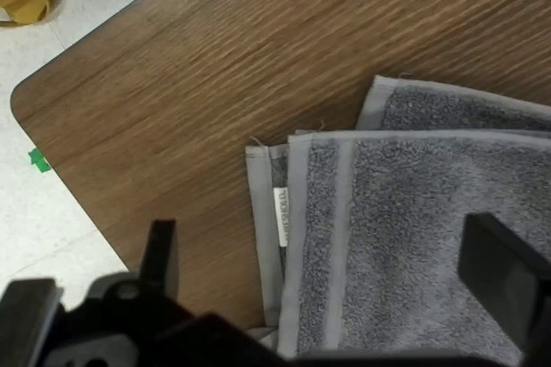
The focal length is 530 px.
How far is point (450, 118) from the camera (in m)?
0.308
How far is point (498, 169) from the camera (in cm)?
30.5
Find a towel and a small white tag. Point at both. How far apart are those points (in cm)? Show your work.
Towel: at (387, 186), depth ≈ 31.7 cm
Small white tag: at (281, 200), depth ≈ 33.3 cm
Difference across the image ≈ 6.3 cm
Depth difference = 33.3 − 31.7 = 1.6 cm
Total distance = √(difference across the image² + depth difference²) = √(6.3² + 1.6²) = 6.5 cm
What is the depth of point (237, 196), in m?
0.341
